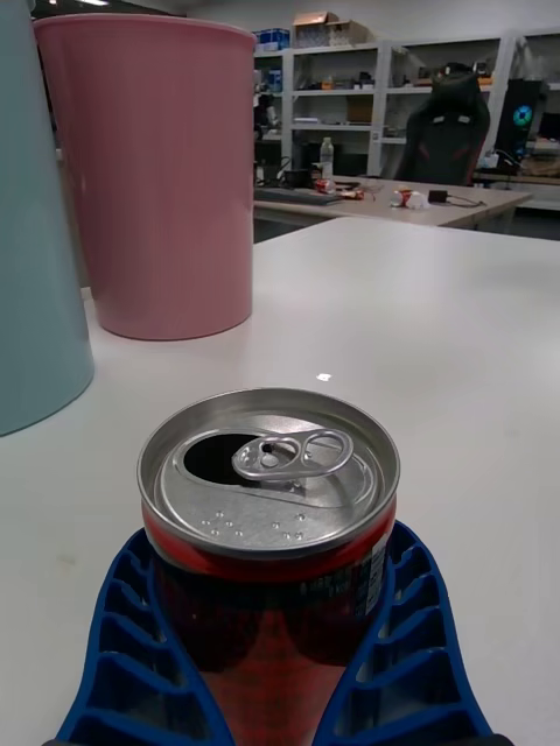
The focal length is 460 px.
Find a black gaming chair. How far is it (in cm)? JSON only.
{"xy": [448, 129], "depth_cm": 280.8}
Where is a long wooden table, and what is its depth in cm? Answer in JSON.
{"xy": [386, 210], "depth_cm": 156.0}
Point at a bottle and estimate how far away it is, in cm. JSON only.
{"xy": [329, 156], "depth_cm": 230.0}
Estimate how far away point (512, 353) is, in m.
0.372
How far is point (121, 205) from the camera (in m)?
0.333
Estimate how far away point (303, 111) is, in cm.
686.2
